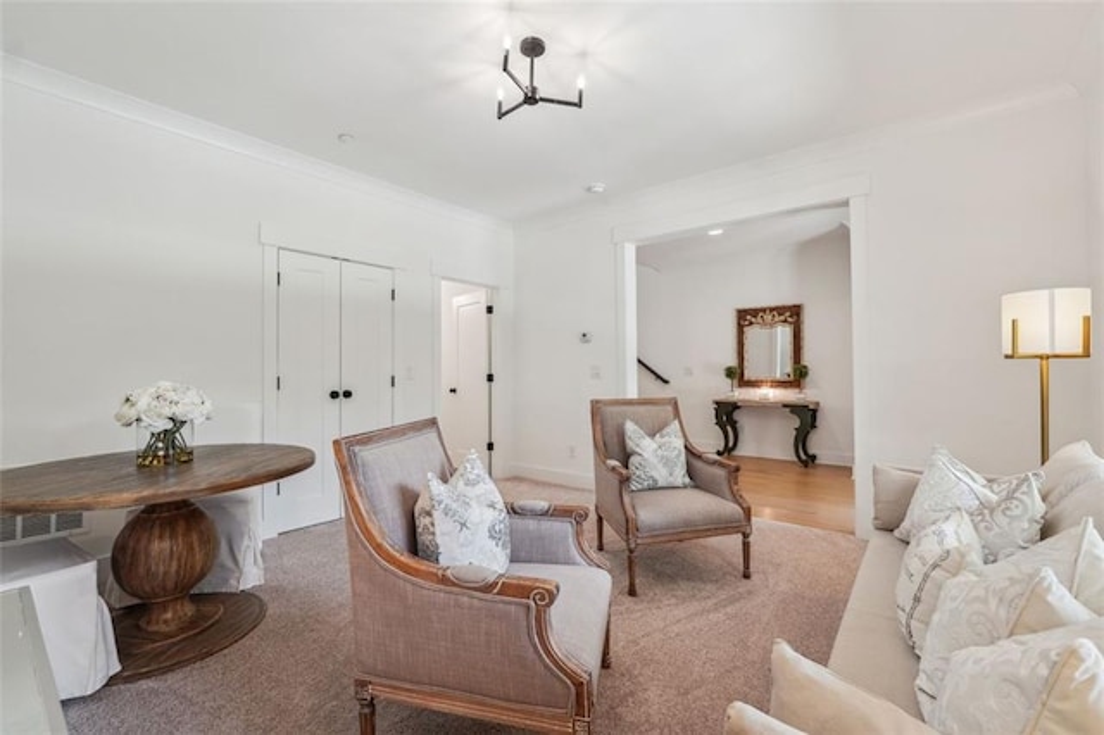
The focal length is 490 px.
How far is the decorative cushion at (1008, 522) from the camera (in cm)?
138.4
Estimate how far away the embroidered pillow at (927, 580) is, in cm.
121.3
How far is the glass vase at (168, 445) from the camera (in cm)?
225.6
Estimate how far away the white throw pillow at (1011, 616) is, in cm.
89.7
